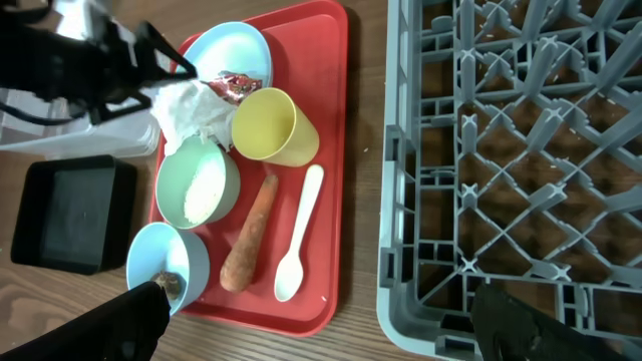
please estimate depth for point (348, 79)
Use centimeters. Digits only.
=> 39.1
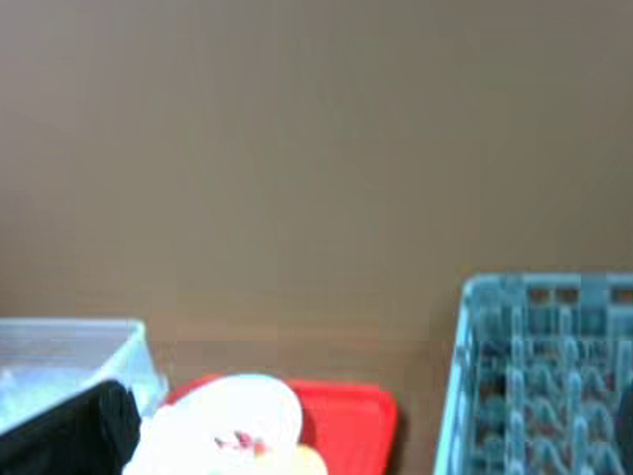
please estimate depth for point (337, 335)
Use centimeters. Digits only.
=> 73.8
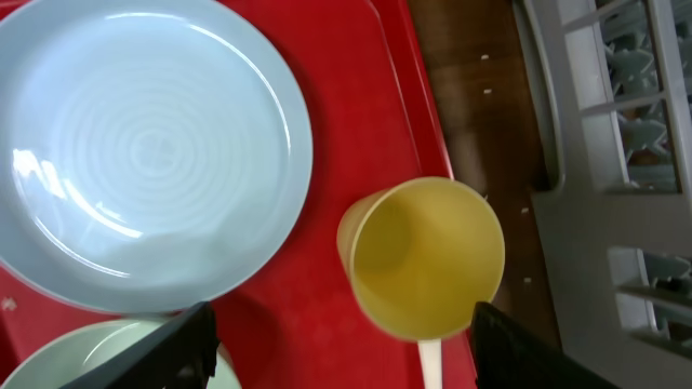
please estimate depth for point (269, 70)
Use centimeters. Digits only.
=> 20.9
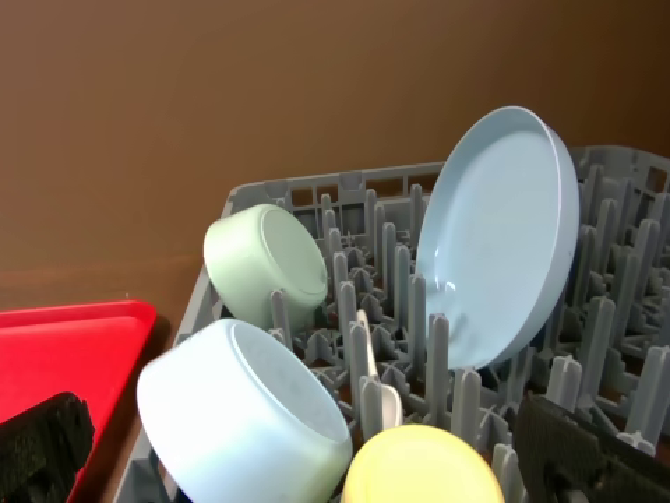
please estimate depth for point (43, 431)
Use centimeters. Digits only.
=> 7.5
